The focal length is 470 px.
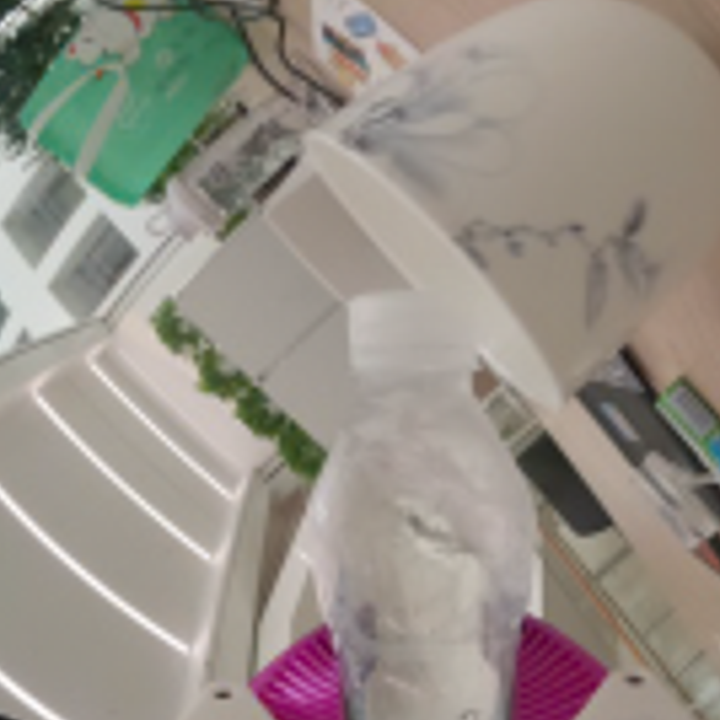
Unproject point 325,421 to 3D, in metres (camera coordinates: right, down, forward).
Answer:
(-0.235, 0.398, 3.073)

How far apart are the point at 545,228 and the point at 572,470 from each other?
1.560 m

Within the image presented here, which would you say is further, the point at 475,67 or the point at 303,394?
the point at 303,394

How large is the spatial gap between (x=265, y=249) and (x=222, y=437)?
598.2 centimetres

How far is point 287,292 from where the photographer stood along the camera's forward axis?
9.251 feet

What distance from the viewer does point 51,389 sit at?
5.955m

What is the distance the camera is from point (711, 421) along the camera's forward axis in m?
0.211

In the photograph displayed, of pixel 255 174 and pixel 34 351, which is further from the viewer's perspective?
pixel 34 351

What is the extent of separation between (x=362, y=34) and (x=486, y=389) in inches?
121.96

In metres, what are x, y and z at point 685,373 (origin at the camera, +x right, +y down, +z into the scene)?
(0.184, 0.002, 0.222)

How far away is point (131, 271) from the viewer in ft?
21.330

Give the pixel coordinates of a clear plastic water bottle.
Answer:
[416,502]

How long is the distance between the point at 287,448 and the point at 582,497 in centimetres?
216.0

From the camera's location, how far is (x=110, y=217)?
5.907 meters

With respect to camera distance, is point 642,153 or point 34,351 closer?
point 642,153

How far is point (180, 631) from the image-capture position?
15.090 ft

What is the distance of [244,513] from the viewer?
734.6 centimetres

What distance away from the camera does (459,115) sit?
65 mm
